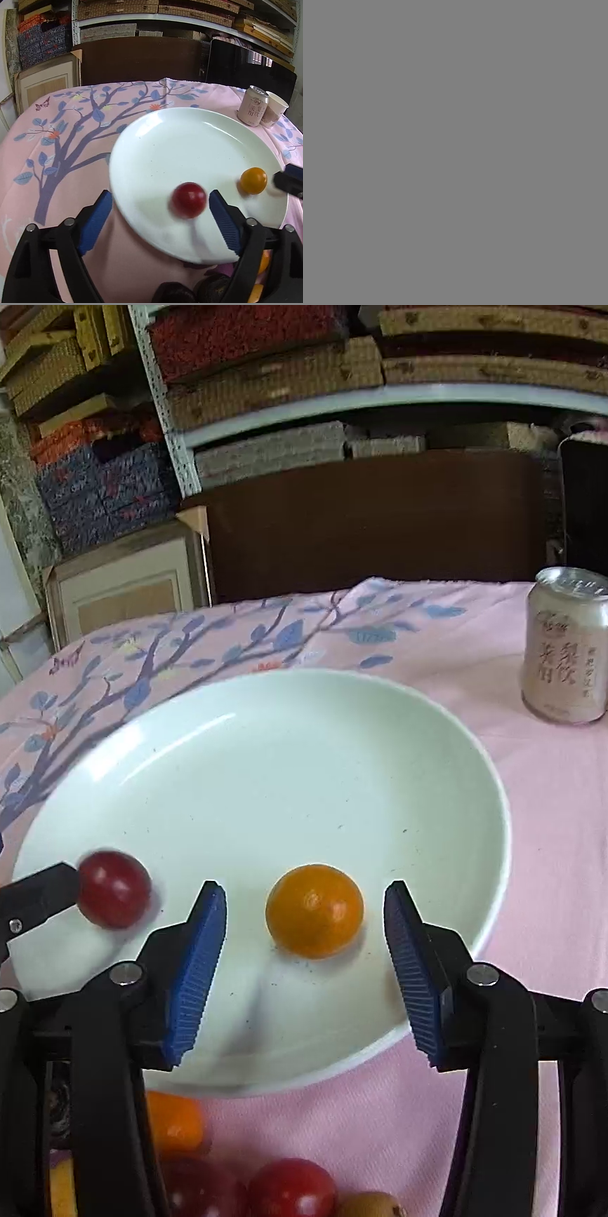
**Question:** which is deeper the blurred dark red fruit seen at (x=189, y=199) or the white plate seen at (x=186, y=145)
**Answer:** the white plate

**Question:** Along the viewing direction, how far away is the spot at pixel (x=69, y=55)?
**Answer:** roughly 73.1 cm

**Question:** The spot at pixel (x=271, y=117) — depth?
**Answer:** roughly 27.8 cm

**Question:** Would you say the spot at pixel (x=56, y=217) is behind the spot at pixel (x=154, y=125), depth-wise, from the camera's view? True or false?
**Answer:** false

**Question:** At what distance from the camera does the spot at pixel (x=193, y=142) appear?
**Answer:** roughly 24.0 cm

